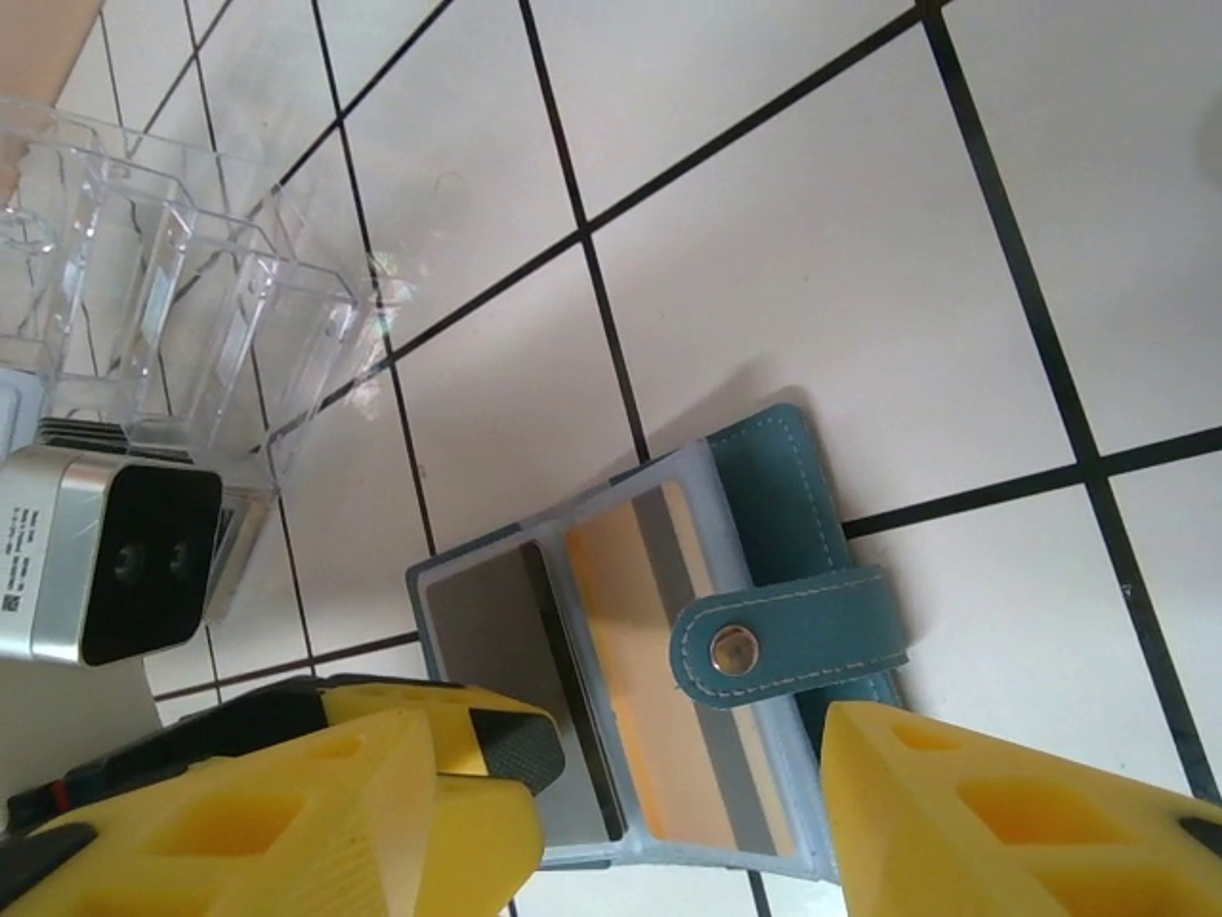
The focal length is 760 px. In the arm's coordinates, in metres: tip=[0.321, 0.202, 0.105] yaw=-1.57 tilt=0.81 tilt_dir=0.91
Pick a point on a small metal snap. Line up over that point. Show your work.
Small metal snap: pixel (745, 648)
Going straight down, the gripper lands at: (869, 632)
Offset right in the picture ≈ -0.017 m
Offset up in the picture ≈ -0.001 m
Picture right, in the arm's axes = (cos(yaw), sin(yaw)) = (cos(-1.57), sin(-1.57)) = (0.001, -1.000)
Picture up, in the arm's axes = (-sin(yaw), cos(yaw)) = (1.000, 0.001)
Move = offset right × picture right + offset up × picture up = -0.017 × (0.001, -1.000) + (-0.001) × (1.000, 0.001) = (-0.001, 0.017) m
Goal = tip + move = (0.321, 0.202) + (-0.001, 0.017) = (0.320, 0.219) m
Length of the move = √((-0.001)² + 0.017²) = 0.017 m
Lined up before moving (within 0.02 m)? 0.017 < 0.02, so yes
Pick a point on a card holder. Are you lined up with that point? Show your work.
Card holder: pixel (596, 610)
Going straight down, the gripper lands at: (869, 632)
Offset right in the picture ≈ -0.076 m
Offset up in the picture ≈ -0.003 m
Picture right, in the arm's axes = (cos(yaw), sin(yaw)) = (cos(-1.57), sin(-1.57)) = (0.001, -1.000)
Picture up, in the arm's axes = (-sin(yaw), cos(yaw)) = (1.000, 0.001)
Move = offset right × picture right + offset up × picture up = -0.076 × (0.001, -1.000) + (-0.003) × (1.000, 0.001) = (-0.003, 0.076) m
Goal = tip + move = (0.321, 0.202) + (-0.003, 0.076) = (0.318, 0.278) m
Length of the move = √((-0.003)² + 0.076²) = 0.076 m
Lined up (within 0.02 m)? 0.076 ≥ 0.02, so no
